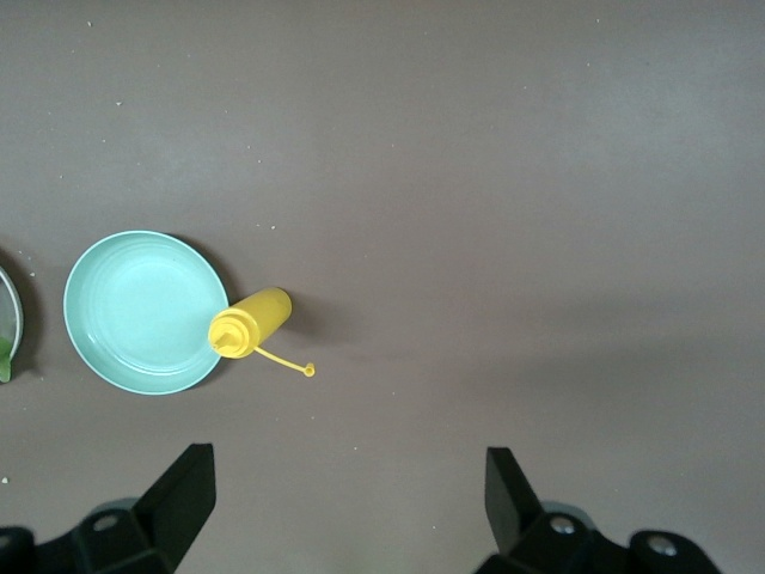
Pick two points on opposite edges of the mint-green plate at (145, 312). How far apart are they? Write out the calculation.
Real span ≈ 19.8 cm
Opposite edges: (131, 391), (156, 232)
Span in pixels = √((156 - 131)² + (391 - 232)²) = 161 px
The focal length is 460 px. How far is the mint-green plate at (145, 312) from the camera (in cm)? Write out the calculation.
Depth = focal length × real span / span in pixels = 460 × 19.8 / 161 = 56.6 cm
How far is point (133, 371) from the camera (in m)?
0.568
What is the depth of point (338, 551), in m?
0.616
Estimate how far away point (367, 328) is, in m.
0.561
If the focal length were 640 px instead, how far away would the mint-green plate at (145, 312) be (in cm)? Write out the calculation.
Depth = focal length × real span / span in pixels = 640 × 19.8 / 161 = 78.7 cm
